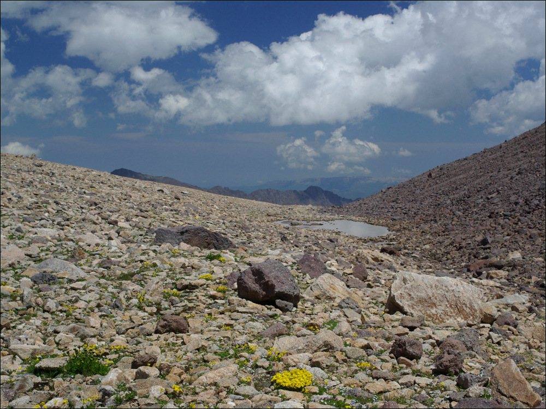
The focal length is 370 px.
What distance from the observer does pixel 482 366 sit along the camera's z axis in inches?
265

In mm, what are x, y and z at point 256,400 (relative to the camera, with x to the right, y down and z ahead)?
(-244, 2878, 5422)

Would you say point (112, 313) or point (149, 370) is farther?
point (112, 313)

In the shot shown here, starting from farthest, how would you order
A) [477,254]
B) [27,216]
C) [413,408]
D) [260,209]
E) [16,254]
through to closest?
[260,209], [477,254], [27,216], [16,254], [413,408]

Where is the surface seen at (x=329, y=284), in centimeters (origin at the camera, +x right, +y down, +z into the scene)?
(158, 225, 1035)

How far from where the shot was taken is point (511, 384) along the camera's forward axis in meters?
5.98

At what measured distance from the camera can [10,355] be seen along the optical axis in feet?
20.9

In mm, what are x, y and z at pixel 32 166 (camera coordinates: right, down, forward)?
(-15264, -2408, 23469)

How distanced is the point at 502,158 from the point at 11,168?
45.6m

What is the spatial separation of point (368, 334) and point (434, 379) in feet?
6.13

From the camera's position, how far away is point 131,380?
593 centimetres

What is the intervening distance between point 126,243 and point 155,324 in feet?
20.5

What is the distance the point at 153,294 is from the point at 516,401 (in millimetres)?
7754

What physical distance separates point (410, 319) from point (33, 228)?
12478 millimetres

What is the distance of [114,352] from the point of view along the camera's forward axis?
6.76 metres

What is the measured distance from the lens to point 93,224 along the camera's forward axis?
47.8 feet

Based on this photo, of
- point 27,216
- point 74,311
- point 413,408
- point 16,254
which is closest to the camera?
point 413,408

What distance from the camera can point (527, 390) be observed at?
5.91m

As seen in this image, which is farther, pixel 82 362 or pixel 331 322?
pixel 331 322

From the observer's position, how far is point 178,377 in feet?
19.7

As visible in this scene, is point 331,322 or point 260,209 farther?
point 260,209

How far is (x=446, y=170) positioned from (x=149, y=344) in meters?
48.0

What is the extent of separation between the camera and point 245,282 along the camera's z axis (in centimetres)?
927
